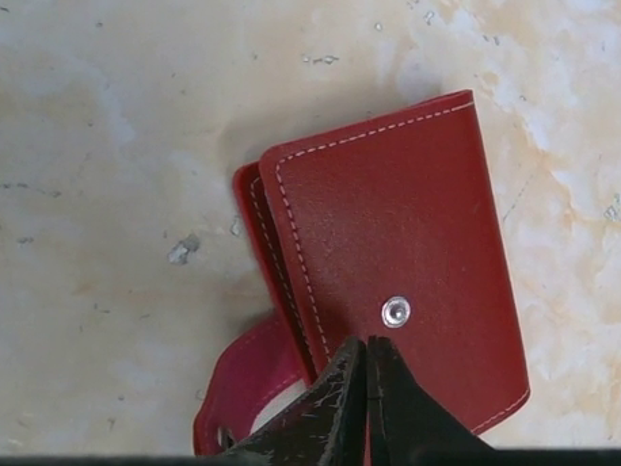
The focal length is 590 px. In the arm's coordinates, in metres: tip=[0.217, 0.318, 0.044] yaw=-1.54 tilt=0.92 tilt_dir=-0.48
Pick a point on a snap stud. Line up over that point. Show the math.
Snap stud: at (395, 312)
Going straight down, the gripper lands at: (316, 324)
Gap right in the picture ≈ 0.012 m
Gap up in the picture ≈ 0.007 m
Picture right, in the arm's axes = (cos(yaw), sin(yaw)) = (cos(-1.54), sin(-1.54)) = (0.031, -1.000)
Picture up, in the arm's axes = (-sin(yaw), cos(yaw)) = (1.000, 0.031)
Move = gap right · picture right + gap up · picture up = 0.012 · (0.031, -1.000) + 0.007 · (1.000, 0.031) = (0.007, -0.012) m
Goal = tip + move = (0.217, 0.318) + (0.007, -0.012) = (0.224, 0.306) m
Length of the move = √(0.007² + (-0.012)²) = 0.014 m
Already lined up (within 0.02 m)? 0.014 < 0.02, so yes
